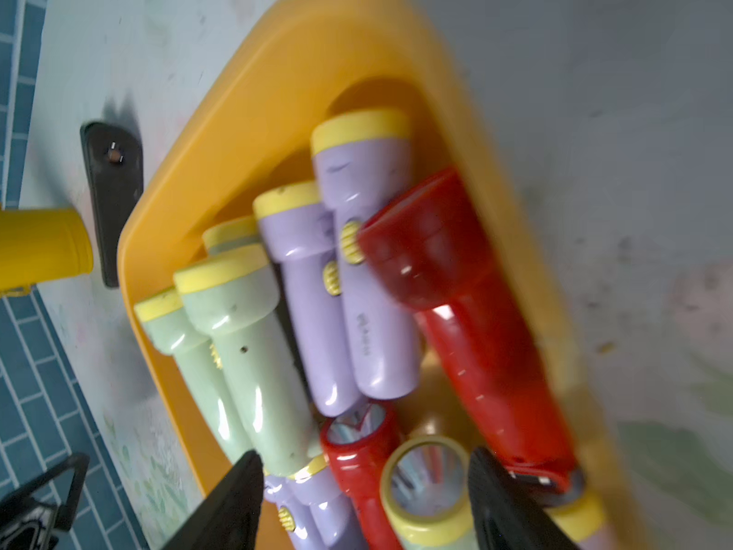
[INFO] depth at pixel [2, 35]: 0.38 metres.
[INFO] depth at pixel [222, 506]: 0.07 metres.
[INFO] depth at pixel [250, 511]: 0.08 metres.
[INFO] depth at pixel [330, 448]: 0.17 metres.
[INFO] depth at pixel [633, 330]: 0.13 metres.
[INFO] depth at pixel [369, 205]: 0.13 metres.
